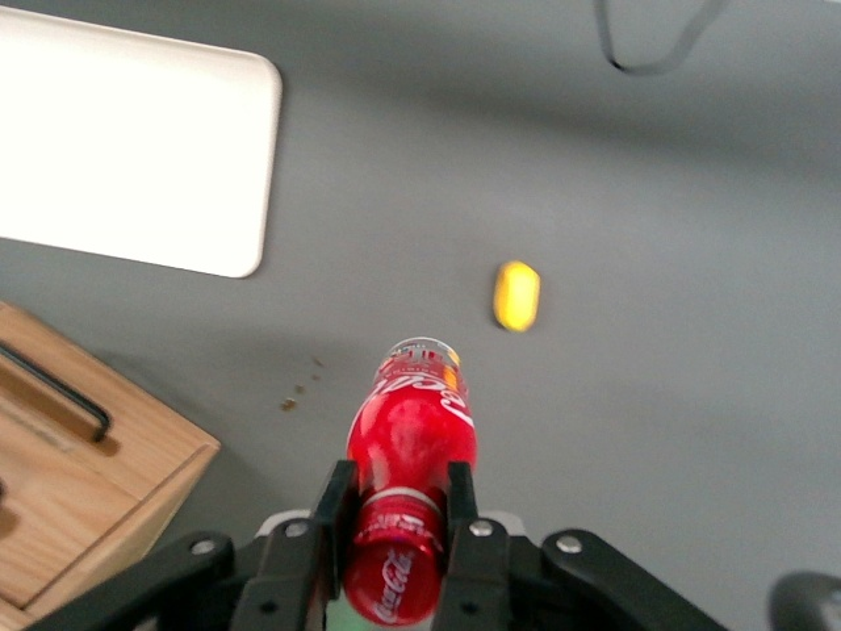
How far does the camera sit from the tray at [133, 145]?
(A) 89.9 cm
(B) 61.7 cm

B

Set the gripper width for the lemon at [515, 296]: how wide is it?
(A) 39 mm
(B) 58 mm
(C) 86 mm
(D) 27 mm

B

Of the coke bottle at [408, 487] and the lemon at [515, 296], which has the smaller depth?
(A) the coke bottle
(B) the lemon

A

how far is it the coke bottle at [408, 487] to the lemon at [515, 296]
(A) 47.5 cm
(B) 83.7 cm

A

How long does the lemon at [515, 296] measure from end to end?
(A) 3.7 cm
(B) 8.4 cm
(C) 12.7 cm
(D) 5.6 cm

B

